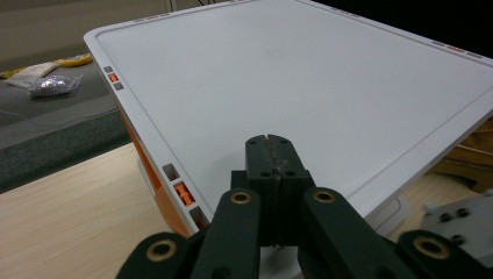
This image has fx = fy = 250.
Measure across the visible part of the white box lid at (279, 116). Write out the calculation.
Real size ≈ 20.4 cm
Edge pixels: (126, 114), (485, 119)
Apparent size = sqrt((485 - 126)^2 + (119 - 114)^2) = 359 px
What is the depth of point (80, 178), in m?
0.318
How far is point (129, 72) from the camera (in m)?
0.174
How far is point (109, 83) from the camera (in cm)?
16.1
